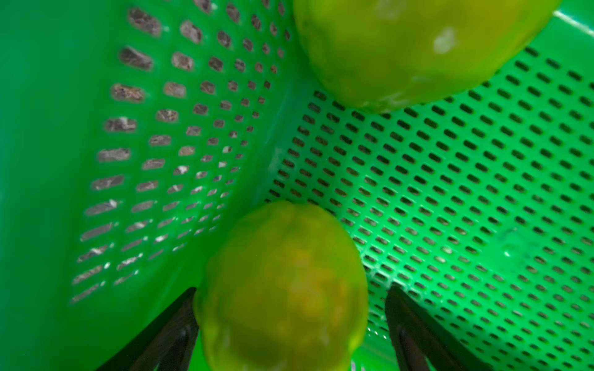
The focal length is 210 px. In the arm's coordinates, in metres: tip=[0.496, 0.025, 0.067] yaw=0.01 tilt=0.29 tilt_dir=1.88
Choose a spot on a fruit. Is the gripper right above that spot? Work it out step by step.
Fruit: pixel (281, 305)
Where the gripper would land: (292, 297)
Offset right in the image ≈ -0.002 m
Offset up in the image ≈ 0.013 m, ignoring height (the point only appears below the landing spot because of the viewpoint)
Image right, in the arm's axes = (cos(yaw), sin(yaw)) = (cos(0.01), sin(0.01)) = (1.000, 0.010)
Image up, in the arm's axes = (-sin(yaw), cos(yaw)) = (-0.010, 1.000)
Move = offset right * image right + offset up * image up = -0.002 * (1.000, 0.010) + 0.013 * (-0.010, 1.000) = (-0.002, 0.013) m
Goal = tip + move = (0.496, 0.025) + (-0.002, 0.013) = (0.494, 0.038) m
Length of the move = sqrt((-0.002)^2 + 0.013^2) = 0.013 m
Lined up (within 0.02 m)? 0.013 < 0.02, so yes
